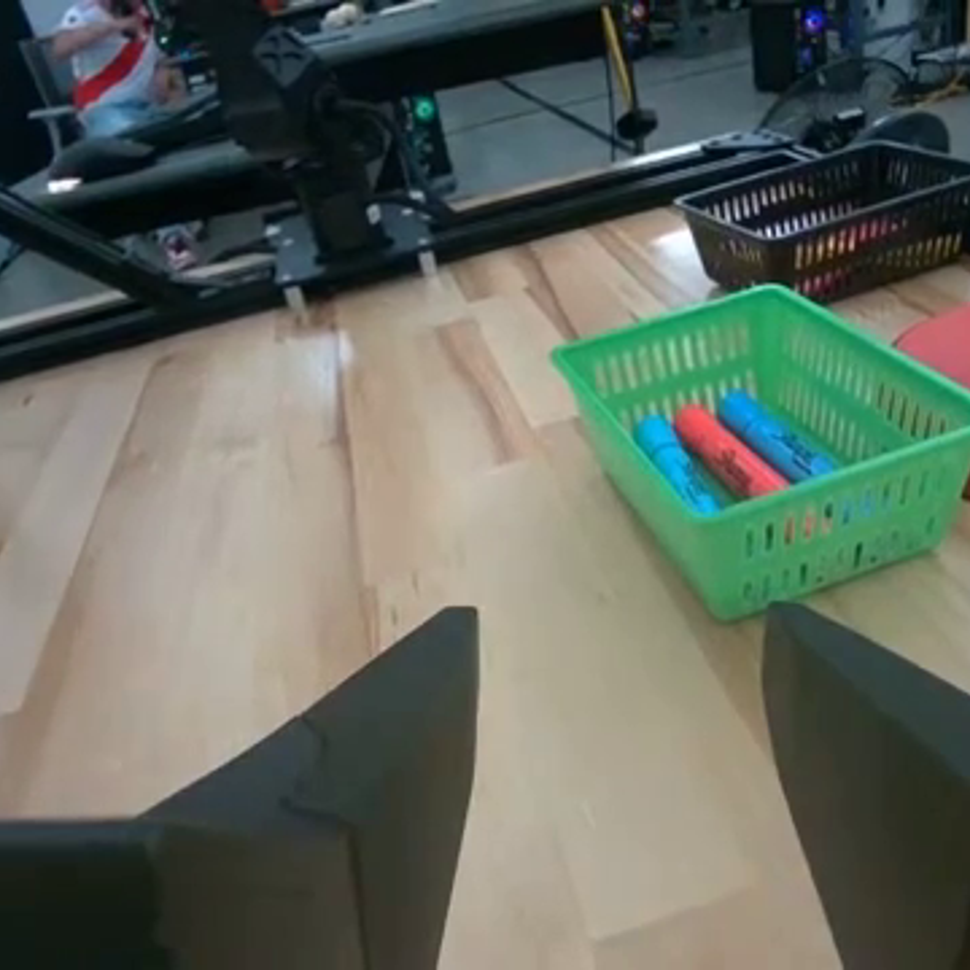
Is the green bin at column 782, row 445 leftward or rightward of the gripper?
Right

The green bin at column 782, row 445: still ahead of the fingertips after they advance 50 centimetres in the direction they face? (yes/no)
No

